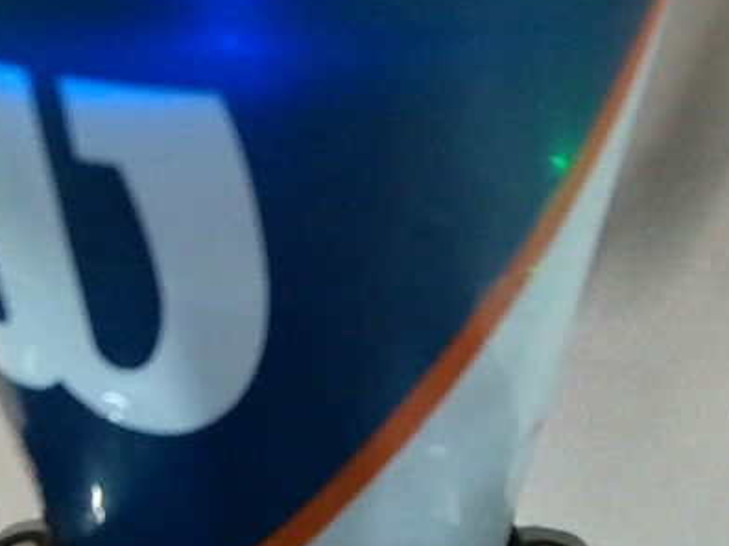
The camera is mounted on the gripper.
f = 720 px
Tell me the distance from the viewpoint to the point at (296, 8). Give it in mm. 79 mm
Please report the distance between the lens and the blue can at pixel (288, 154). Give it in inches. 3.0 in
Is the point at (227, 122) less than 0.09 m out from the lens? yes
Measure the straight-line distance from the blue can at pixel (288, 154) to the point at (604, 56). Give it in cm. 6.4 cm
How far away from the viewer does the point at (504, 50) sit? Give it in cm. 10.3 cm
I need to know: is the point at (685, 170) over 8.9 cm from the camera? yes
